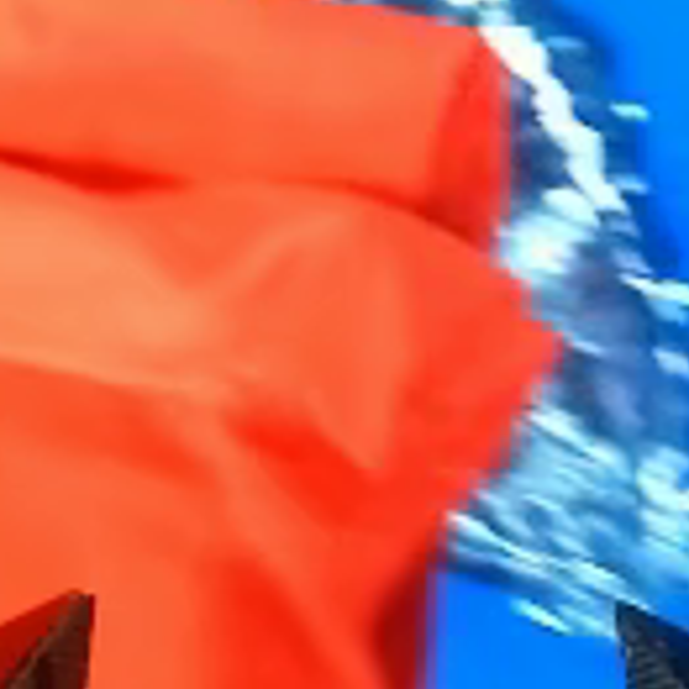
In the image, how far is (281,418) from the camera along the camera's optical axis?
21.3cm

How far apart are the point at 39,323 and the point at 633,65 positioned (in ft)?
0.39

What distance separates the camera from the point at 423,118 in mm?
204

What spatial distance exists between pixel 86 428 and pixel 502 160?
0.09m

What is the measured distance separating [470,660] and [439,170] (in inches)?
3.42

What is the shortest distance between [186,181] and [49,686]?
10.8cm

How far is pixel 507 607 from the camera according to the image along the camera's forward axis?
214 millimetres

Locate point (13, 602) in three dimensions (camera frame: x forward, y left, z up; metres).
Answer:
(0.239, 0.067, -0.052)

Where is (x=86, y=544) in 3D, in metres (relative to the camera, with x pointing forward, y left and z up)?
(0.232, 0.050, -0.039)

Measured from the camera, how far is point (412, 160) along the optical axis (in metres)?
0.21

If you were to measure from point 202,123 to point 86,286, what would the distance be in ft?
0.13

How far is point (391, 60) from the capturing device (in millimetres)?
205

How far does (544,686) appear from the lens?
21.4 cm

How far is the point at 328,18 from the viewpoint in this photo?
0.681ft

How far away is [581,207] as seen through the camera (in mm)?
203

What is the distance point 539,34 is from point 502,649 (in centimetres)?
10.6

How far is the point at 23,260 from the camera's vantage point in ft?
0.76

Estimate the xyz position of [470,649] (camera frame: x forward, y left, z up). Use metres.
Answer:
(0.217, -0.022, -0.055)
